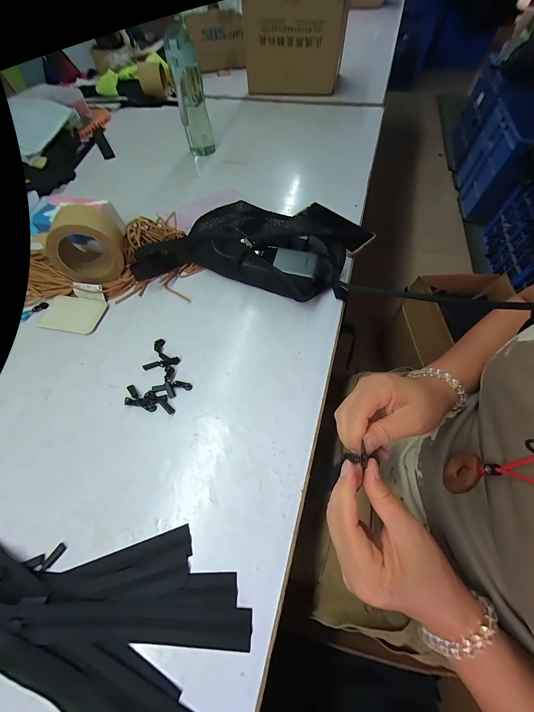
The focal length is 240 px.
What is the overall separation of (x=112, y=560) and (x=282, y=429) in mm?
236

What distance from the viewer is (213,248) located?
17.02 inches

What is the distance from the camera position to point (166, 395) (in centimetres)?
35.0

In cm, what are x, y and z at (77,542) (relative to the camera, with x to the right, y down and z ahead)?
(-21.5, 21.2, 27.5)

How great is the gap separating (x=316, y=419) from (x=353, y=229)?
38.9 cm

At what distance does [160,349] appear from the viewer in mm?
386

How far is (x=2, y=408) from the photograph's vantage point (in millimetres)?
355

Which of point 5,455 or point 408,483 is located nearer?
point 408,483

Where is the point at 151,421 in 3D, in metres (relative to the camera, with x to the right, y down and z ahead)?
(-0.158, 0.091, 0.333)

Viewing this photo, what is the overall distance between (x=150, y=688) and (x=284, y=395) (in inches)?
12.06

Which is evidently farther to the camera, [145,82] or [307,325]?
[145,82]

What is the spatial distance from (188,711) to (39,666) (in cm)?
14.3

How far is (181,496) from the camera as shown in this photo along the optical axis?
0.961ft

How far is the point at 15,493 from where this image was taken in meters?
0.299

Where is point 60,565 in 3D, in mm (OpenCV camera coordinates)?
(-227, 229, 266)

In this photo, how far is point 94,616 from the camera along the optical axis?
0.782 feet

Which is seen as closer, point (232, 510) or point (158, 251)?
point (232, 510)

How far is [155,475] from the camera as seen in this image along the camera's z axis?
0.305 m

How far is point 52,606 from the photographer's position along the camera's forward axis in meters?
0.237

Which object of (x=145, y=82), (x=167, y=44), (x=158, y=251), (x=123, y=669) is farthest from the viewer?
(x=145, y=82)

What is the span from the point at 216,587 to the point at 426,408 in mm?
278

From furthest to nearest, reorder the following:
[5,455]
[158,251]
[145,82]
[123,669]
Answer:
1. [145,82]
2. [158,251]
3. [5,455]
4. [123,669]

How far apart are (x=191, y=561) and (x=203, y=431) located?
137mm
